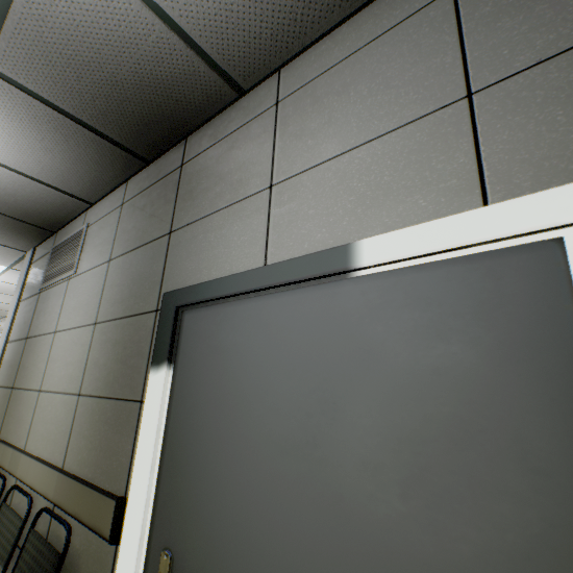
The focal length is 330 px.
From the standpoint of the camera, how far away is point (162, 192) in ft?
7.43

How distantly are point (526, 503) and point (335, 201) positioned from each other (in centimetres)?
101

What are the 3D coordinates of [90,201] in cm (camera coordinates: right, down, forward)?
(-180, -78, 305)

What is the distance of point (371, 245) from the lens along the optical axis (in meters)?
1.08

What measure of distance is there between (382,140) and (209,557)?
160 centimetres

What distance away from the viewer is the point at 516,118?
3.07 ft

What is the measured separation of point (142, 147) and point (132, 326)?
1264 millimetres

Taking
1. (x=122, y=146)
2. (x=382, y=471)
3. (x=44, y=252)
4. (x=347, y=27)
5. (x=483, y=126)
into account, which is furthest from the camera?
(x=44, y=252)

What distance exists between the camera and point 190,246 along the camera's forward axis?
6.04 feet

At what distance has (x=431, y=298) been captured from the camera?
3.04ft

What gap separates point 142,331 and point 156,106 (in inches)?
52.7

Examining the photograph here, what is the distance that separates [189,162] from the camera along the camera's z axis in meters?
2.13

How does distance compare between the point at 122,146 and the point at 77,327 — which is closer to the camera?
the point at 122,146

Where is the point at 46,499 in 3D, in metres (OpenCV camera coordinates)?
(-1.54, 1.37, 2.10)

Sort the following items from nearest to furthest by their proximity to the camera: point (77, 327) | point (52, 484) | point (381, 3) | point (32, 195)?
point (381, 3) < point (52, 484) < point (77, 327) < point (32, 195)

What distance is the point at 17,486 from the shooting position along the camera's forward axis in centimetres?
237

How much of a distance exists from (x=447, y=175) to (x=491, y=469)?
790 millimetres

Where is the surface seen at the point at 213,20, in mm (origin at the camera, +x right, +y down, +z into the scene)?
(-334, -1207, 1527)

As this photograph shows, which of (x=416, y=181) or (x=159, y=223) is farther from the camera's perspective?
(x=159, y=223)

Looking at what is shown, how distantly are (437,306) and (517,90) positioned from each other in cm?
66

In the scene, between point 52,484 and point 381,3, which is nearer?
point 381,3

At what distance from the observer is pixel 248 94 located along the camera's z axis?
189 cm

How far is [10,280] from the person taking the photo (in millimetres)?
5548
